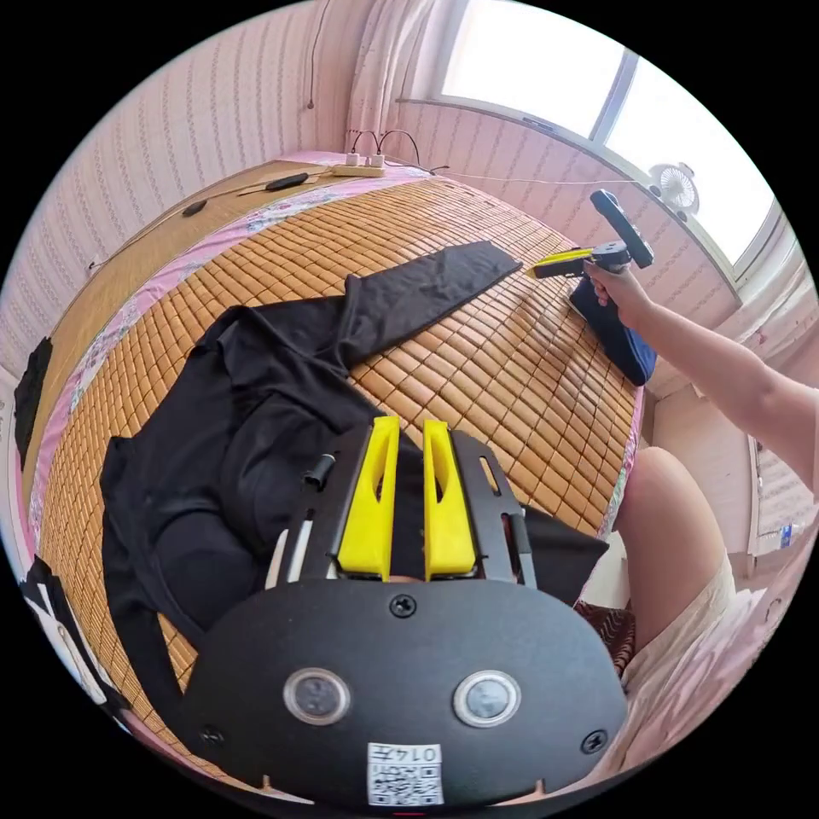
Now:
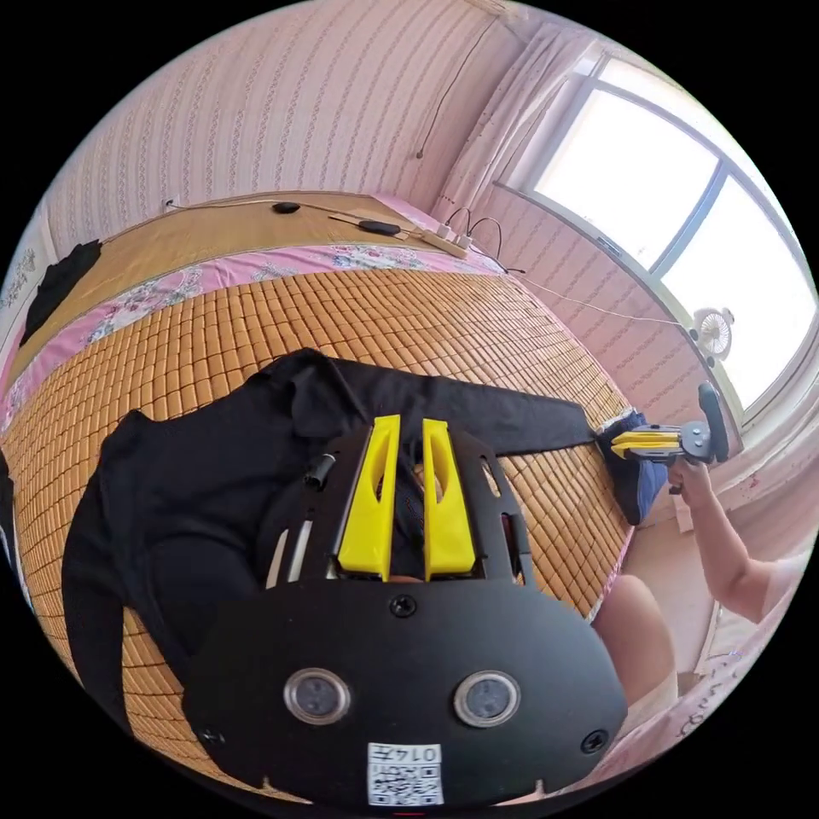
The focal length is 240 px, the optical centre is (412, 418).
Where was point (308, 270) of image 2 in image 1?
[224, 248]
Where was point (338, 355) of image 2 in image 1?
[261, 303]
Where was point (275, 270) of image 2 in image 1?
[196, 263]
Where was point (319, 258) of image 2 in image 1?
[233, 234]
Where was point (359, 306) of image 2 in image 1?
[276, 255]
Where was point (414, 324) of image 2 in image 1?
[334, 248]
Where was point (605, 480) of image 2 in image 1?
[591, 342]
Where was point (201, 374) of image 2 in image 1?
[155, 377]
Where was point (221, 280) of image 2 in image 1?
[153, 296]
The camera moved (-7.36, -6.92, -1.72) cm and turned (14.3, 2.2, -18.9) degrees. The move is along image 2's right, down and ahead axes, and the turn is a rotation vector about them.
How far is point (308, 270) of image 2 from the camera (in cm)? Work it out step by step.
Same point in image 1: (224, 248)
Lens distortion: too large to triangulate
Estimated depth ≈ 46.6 cm
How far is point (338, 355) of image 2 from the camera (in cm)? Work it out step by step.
Same point in image 1: (261, 303)
Lens distortion: too large to triangulate
Estimated depth ≈ 36.5 cm
